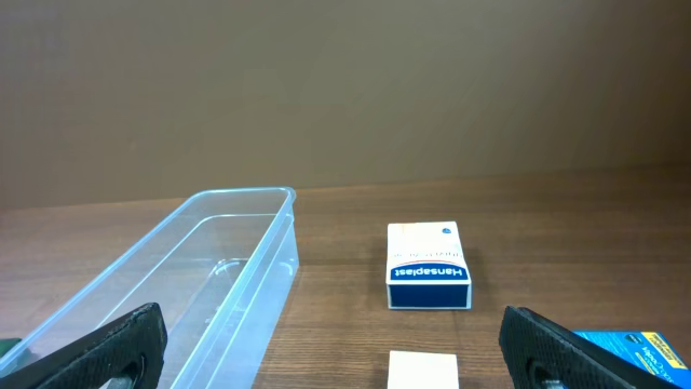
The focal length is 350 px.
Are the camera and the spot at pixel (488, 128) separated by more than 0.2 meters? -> Yes.
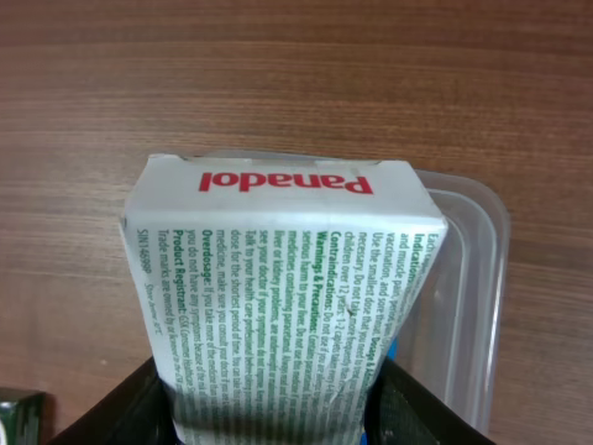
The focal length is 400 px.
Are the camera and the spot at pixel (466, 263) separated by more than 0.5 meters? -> No.
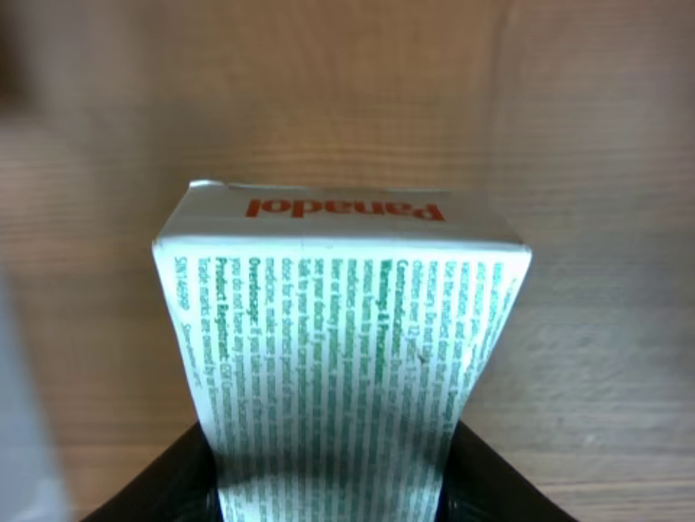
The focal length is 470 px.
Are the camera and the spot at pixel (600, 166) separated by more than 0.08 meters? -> Yes.
